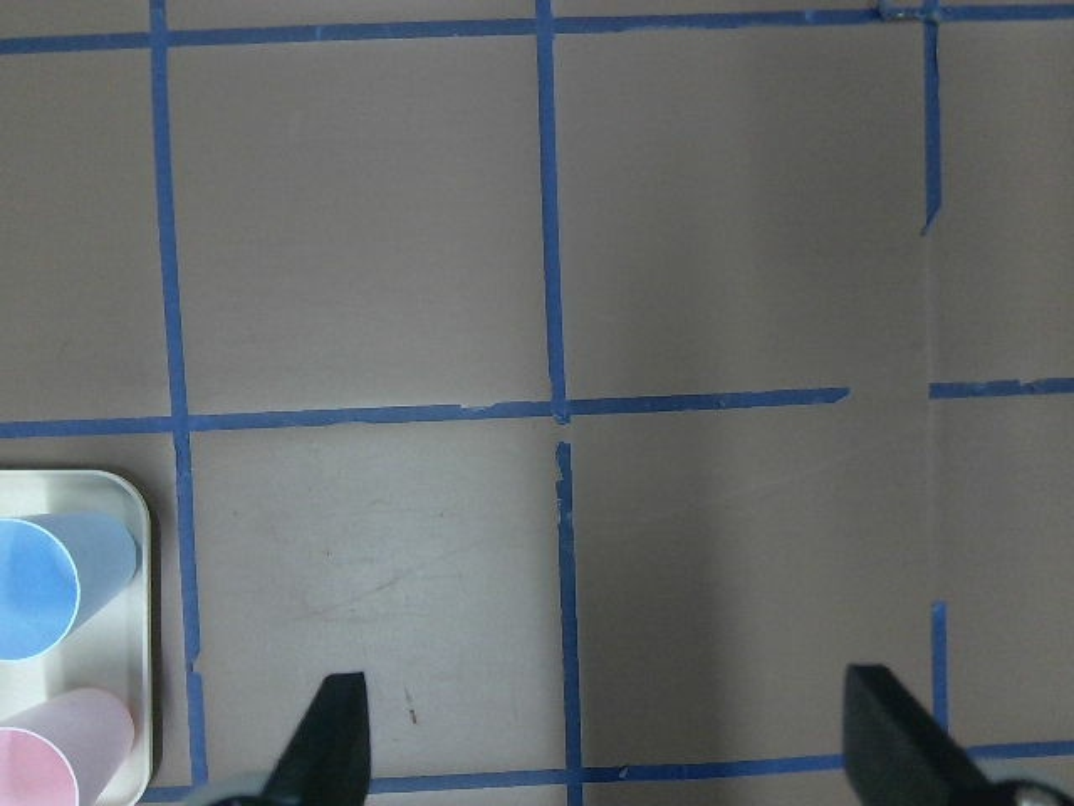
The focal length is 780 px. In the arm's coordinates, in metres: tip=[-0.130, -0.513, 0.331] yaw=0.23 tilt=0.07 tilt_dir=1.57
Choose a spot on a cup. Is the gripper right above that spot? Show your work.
Cup: at (79, 580)
Going straight down, the gripper lands at: (552, 477)
Error right in the image ≈ -0.262 m
Error up in the image ≈ -0.045 m
Image right, in the arm's axes = (cos(yaw), sin(yaw)) = (cos(0.23), sin(0.23)) = (0.974, 0.228)
Image up, in the arm's axes = (-sin(yaw), cos(yaw)) = (-0.228, 0.974)
Move = error right × image right + error up × image up = -0.262 × (0.974, 0.228) + (-0.045) × (-0.228, 0.974) = (-0.245, -0.104) m
New position = tip + move = (-0.130, -0.513) + (-0.245, -0.104) = (-0.375, -0.617) m
Distance to move = √((-0.245)² + (-0.104)²) = 0.266 m
Lined up (within 0.02 m)? 0.266 ≥ 0.02, so no
